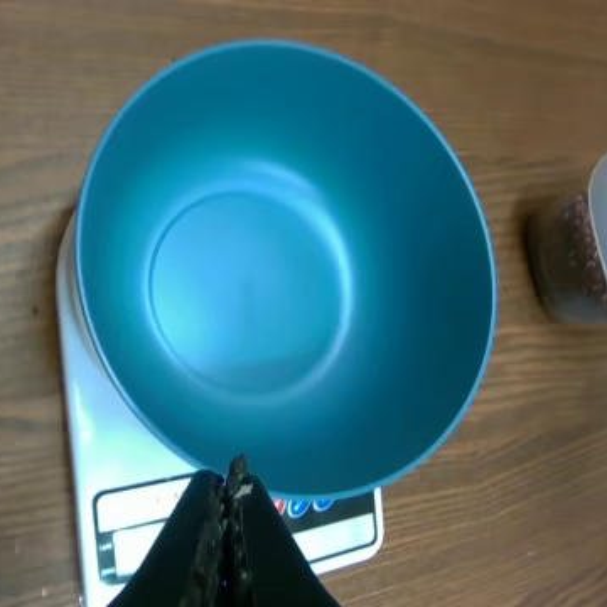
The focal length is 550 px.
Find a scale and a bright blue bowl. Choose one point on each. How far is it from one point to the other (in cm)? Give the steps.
Scale: pixel (132, 478), depth: about 23.8 cm
Bright blue bowl: pixel (289, 277), depth: about 25.9 cm
Difference across the image: about 11.3 cm
Depth difference = 25.9 - 23.8 = 2.1 cm
Distance = sqrt(difference across the image^2 + depth difference^2) = sqrt(11.3^2 + 2.1^2) = 11.5 cm
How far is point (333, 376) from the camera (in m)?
0.252
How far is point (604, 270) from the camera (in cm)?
31.1
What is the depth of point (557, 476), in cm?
35.5
